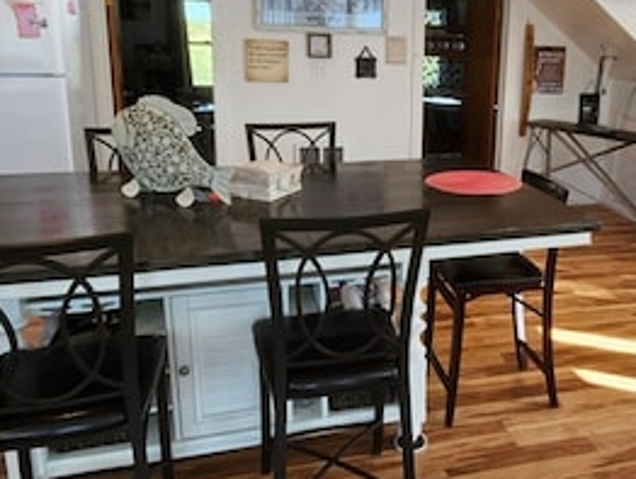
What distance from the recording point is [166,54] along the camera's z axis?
22.7 ft

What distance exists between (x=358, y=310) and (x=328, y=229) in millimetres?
554

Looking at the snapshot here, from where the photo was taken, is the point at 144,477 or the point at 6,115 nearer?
the point at 144,477

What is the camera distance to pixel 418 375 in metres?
2.12

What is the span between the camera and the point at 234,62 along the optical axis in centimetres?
447

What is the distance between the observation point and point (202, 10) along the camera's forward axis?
6.40 m

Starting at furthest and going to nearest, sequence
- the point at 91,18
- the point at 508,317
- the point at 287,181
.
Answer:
1. the point at 91,18
2. the point at 508,317
3. the point at 287,181

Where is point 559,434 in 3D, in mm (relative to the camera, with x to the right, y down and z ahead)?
(930, 730, 2268)

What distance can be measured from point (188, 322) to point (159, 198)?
434mm

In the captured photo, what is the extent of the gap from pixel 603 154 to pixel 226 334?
3538 mm

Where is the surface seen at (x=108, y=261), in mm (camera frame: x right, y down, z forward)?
(-469, 42, 1564)

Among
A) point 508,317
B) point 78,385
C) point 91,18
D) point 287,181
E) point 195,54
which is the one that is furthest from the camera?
point 195,54

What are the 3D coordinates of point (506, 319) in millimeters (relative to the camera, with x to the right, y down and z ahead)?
(1040, 425, 3252)

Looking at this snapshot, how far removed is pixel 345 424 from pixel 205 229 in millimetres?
854

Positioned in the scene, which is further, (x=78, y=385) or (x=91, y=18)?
(x=91, y=18)

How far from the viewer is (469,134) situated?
17.5ft

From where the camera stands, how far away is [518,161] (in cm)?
495

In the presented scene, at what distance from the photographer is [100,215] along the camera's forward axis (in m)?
2.03

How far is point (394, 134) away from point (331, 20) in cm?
98

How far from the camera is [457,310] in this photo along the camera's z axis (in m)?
2.34

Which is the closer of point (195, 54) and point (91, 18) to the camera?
point (91, 18)

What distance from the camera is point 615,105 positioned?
4773 mm

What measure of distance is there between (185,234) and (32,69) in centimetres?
233
